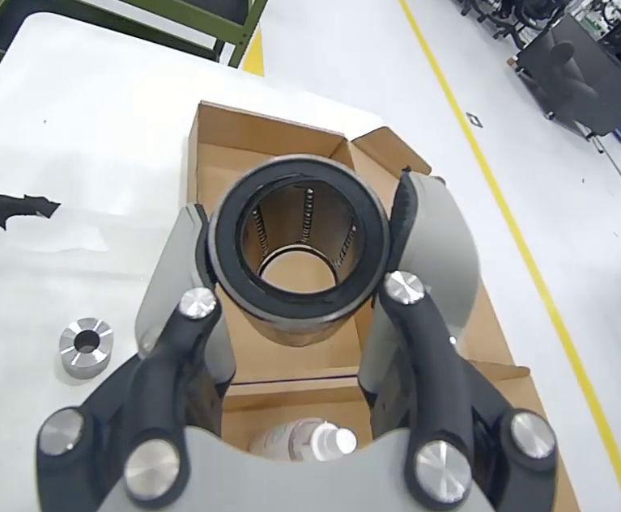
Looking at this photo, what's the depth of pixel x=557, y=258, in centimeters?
183.7 centimeters
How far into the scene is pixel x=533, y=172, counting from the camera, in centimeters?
215.3 centimeters
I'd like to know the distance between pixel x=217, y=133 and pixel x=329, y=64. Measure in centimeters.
149.6 centimeters
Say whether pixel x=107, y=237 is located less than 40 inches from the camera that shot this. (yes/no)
Yes
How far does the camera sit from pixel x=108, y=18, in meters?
1.104 meters
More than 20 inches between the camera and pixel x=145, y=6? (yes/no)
Yes
